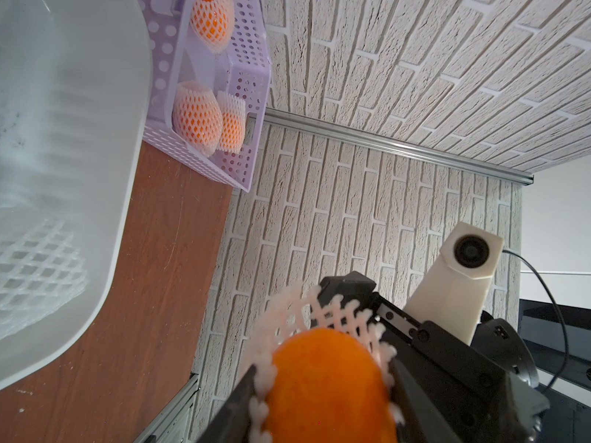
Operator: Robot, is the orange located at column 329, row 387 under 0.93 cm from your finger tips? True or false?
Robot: False.
